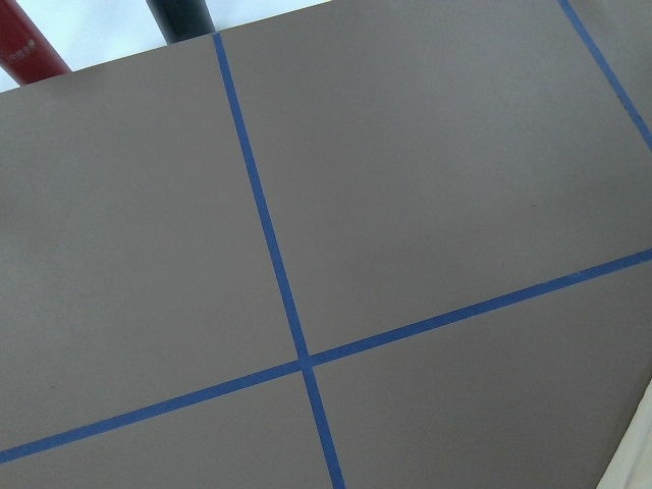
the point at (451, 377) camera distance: 42 cm.
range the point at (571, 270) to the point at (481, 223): 9 cm.
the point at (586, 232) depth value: 46 cm.
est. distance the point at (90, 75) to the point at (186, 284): 29 cm.
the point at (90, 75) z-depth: 55 cm.
